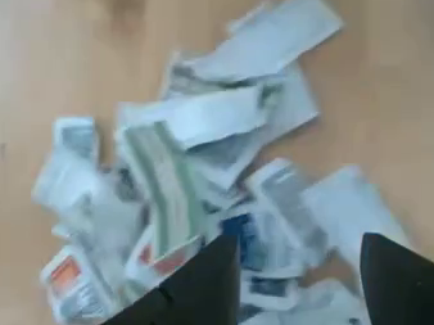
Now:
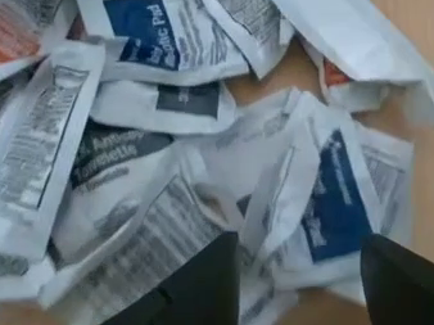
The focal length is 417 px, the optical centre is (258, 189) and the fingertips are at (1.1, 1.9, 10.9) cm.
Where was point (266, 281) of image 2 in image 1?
out of view
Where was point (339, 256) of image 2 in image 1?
out of view
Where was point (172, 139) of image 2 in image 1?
[260, 311]
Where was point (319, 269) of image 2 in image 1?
out of view
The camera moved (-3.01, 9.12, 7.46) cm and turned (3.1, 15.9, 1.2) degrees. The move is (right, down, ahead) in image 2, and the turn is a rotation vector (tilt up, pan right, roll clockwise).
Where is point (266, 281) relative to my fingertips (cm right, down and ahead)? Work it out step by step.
In image 1: out of view, so can't triangulate
Depth ≈ 12.4 cm
Right of the camera = (x - centre x) × depth / focal length = (266 - 258) × 12.4 / 417 = 0.2 cm
Down from the camera = (y - centre y) × depth / focal length = (281 - 189) × 12.4 / 417 = 2.7 cm
Offset = (right, down, depth) - fingertips = (0.2, 2.7, 12.4) - (1.1, 1.9, 10.9) = (-0.9, 0.8, 1.5) cm
If I closed now, would that point be between the fingertips? maybe
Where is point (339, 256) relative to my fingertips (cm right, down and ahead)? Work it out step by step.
In image 1: out of view, so can't triangulate
Depth ≈ 12.4 cm
Right of the camera = (x - centre x) × depth / focal length = (339 - 258) × 12.4 / 417 = 2.4 cm
Down from the camera = (y - centre y) × depth / focal length = (256 - 189) × 12.4 / 417 = 2.0 cm
Offset = (right, down, depth) - fingertips = (2.4, 2.0, 12.4) - (1.1, 1.9, 10.9) = (1.3, 0.1, 1.5) cm
If I closed now, would that point be between the fingertips? maybe
